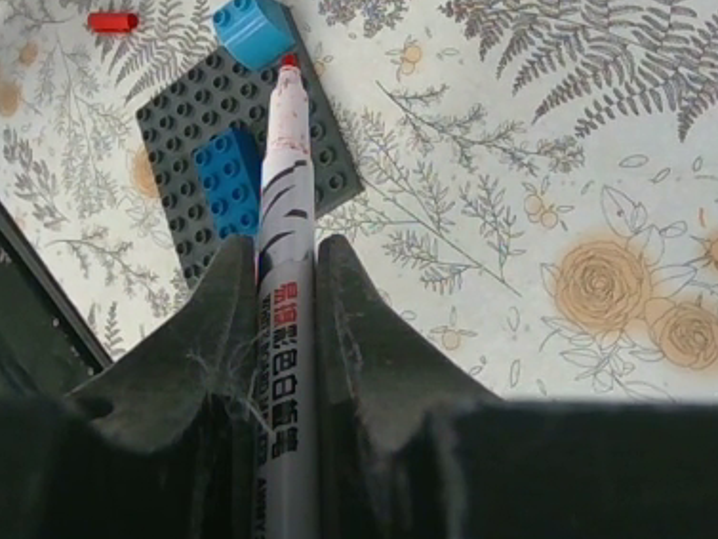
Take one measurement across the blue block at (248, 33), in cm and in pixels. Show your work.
Actual span: about 4.1 cm
Edge pixels: (227, 50), (283, 8)
Span in pixels = sqrt((283 - 227)^2 + (50 - 8)^2) = 70 px
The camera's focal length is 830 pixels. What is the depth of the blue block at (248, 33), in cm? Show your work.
Distance from the camera = focal length * actual span / span in pixels = 830 * 4.1 / 70 = 48.6 cm
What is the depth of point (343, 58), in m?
0.468
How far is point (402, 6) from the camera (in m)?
0.452
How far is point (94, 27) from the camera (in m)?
0.590
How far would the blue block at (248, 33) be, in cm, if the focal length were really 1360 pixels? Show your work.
Distance from the camera = focal length * actual span / span in pixels = 1360 * 4.1 / 70 = 79.7 cm
